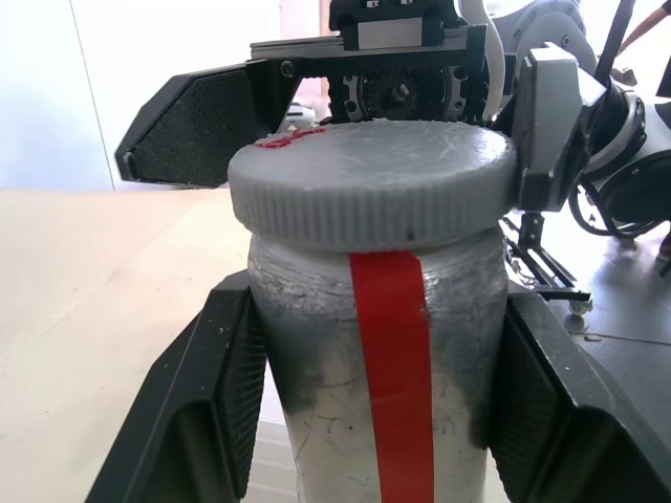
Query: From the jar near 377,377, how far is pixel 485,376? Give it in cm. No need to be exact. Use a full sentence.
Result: The segment joining the jar near 377,377 and pixel 485,376 has a length of 2 cm.
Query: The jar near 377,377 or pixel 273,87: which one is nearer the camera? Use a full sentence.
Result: Of the jar near 377,377 and pixel 273,87, nearest the camera position is the jar near 377,377.
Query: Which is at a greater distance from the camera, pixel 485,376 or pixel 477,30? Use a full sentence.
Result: Looking at pixel 485,376 and pixel 477,30, the one further back is pixel 477,30.
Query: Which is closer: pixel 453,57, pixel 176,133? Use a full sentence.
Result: Of pixel 453,57 and pixel 176,133, the shallower in depth is pixel 176,133.
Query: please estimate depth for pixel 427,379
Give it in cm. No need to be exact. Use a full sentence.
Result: The range from the camera to pixel 427,379 is 7 cm.
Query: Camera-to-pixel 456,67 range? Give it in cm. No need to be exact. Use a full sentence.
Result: The z-distance from the camera to pixel 456,67 is 12 cm.
